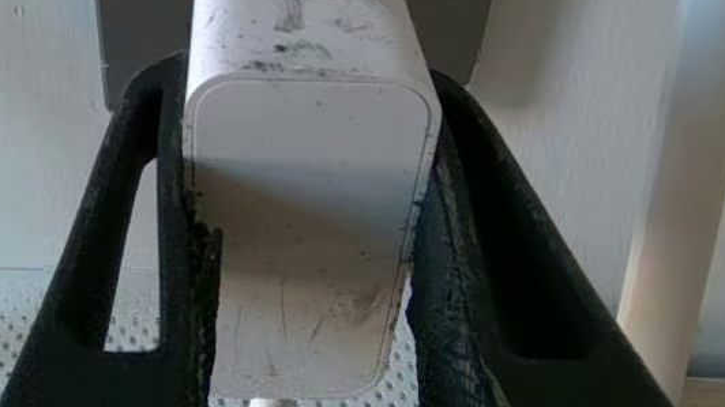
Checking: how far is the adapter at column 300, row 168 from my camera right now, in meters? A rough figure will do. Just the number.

0.10

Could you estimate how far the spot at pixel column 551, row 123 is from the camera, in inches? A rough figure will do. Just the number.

9

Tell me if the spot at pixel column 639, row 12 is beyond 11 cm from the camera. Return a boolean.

True

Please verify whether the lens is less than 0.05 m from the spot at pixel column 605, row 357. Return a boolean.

False

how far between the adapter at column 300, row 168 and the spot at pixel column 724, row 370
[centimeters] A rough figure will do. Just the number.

25

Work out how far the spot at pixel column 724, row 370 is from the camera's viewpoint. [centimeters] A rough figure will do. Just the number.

32

